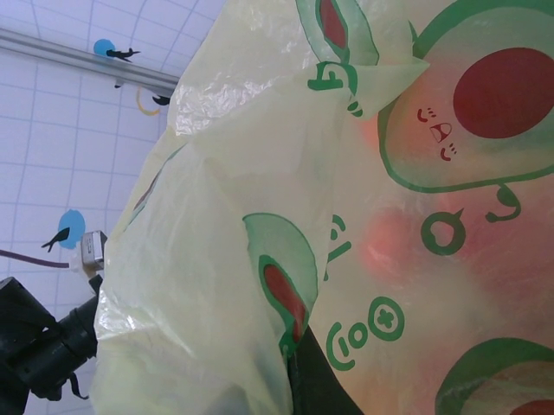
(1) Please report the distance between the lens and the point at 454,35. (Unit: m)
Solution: 0.183 meters
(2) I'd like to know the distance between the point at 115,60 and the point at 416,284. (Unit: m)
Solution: 0.819 meters
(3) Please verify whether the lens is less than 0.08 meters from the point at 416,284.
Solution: no
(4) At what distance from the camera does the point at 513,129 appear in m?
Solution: 0.163 meters
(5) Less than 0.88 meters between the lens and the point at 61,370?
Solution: yes
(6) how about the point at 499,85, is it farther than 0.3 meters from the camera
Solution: no
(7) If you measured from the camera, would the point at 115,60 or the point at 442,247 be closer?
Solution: the point at 442,247
